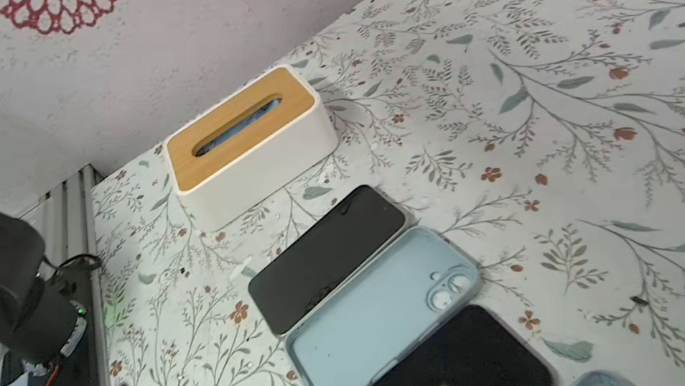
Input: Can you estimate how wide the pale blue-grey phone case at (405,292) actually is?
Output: Roughly 7.1cm.
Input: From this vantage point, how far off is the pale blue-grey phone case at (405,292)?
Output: Roughly 37.7cm.
